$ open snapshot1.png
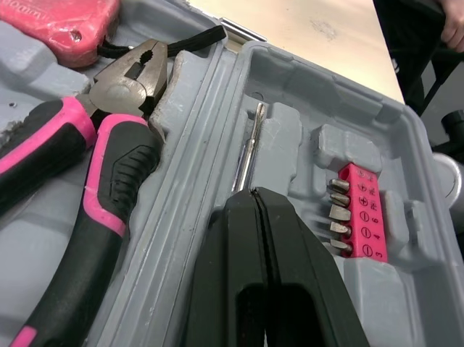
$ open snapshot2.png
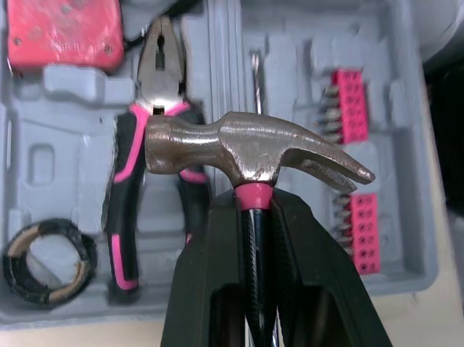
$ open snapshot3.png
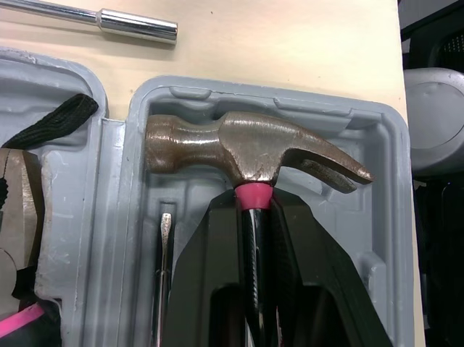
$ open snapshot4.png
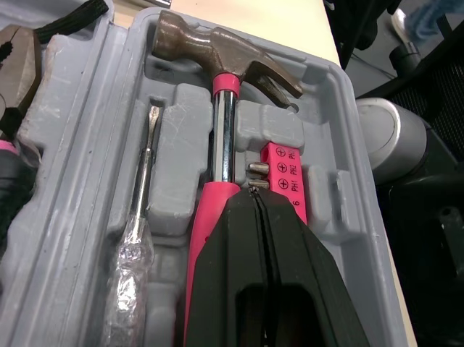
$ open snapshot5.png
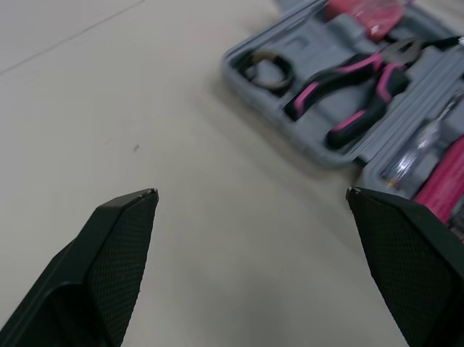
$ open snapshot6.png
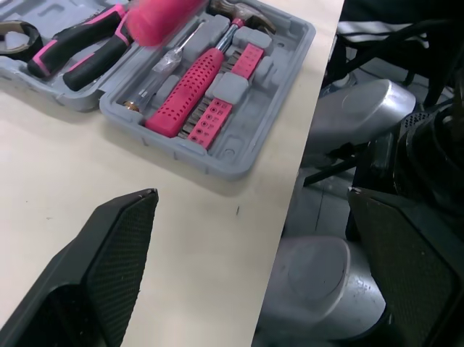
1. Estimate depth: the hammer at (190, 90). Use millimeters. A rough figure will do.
about 216 millimeters
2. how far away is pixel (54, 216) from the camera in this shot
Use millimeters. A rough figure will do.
about 178 millimeters
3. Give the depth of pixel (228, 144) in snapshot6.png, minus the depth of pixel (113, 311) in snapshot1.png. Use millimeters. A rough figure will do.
128 millimeters
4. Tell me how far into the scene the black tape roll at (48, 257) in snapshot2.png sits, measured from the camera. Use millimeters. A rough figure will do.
about 155 millimeters
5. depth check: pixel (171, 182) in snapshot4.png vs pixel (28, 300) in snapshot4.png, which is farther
pixel (171, 182) in snapshot4.png
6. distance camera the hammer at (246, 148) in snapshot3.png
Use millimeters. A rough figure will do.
about 93 millimeters
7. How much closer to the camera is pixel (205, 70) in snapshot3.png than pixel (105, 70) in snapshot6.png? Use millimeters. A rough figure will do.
85 millimeters
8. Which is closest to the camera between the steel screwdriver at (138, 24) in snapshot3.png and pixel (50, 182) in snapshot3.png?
pixel (50, 182) in snapshot3.png
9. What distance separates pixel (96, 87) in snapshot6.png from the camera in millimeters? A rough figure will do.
about 209 millimeters
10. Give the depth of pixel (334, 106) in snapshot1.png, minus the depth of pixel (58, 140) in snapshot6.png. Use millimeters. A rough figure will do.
-37 millimeters
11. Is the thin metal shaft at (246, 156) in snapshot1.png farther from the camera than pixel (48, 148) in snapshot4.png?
yes
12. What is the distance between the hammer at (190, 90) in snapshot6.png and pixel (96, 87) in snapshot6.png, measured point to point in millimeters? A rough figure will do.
about 68 millimeters
